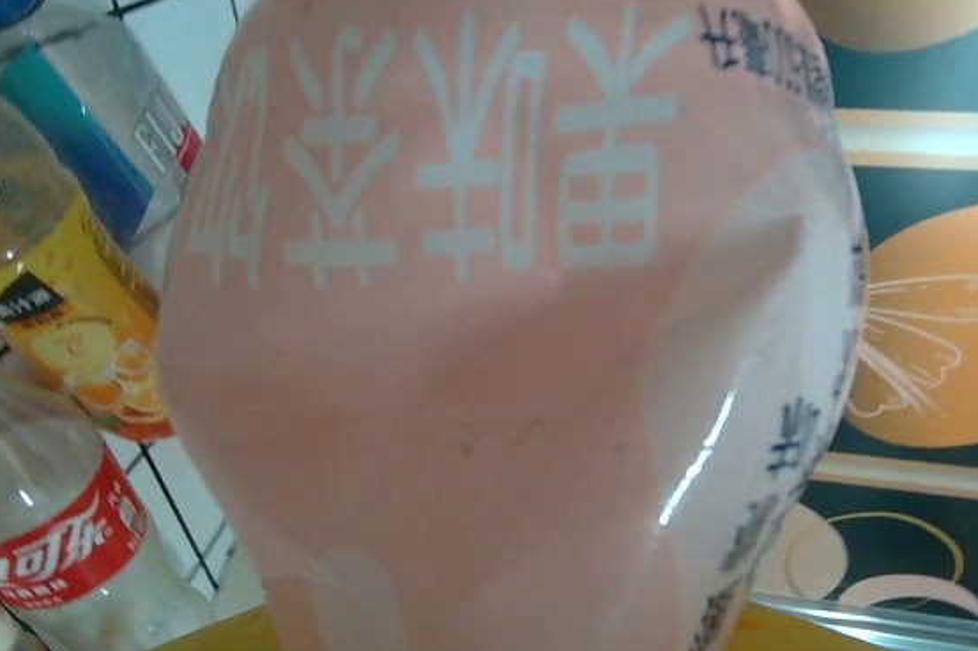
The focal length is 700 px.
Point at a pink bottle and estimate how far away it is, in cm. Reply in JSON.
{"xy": [511, 308], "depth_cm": 6.1}
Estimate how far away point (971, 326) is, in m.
0.602
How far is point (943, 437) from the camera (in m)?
0.680
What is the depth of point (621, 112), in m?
0.062
